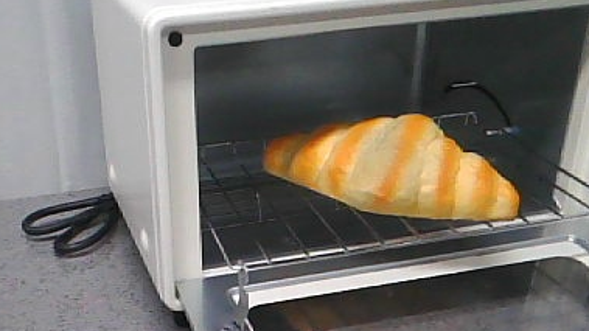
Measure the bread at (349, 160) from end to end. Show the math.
True span ≈ 14.0 cm
Opposite edges: (264, 154), (495, 171)
Apparent span = √((495 - 264)² + (171 - 154)²) = 232 px
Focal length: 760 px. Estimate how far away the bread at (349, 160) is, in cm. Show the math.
Depth = focal length × true span / apparent span = 760 × 14.0 / 232 = 45.9 cm
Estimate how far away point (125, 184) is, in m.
0.539
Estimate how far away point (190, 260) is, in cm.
45.8
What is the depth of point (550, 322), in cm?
48.8
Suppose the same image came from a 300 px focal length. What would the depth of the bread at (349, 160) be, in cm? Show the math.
Depth = focal length × true span / apparent span = 300 × 14.0 / 232 = 18.1 cm
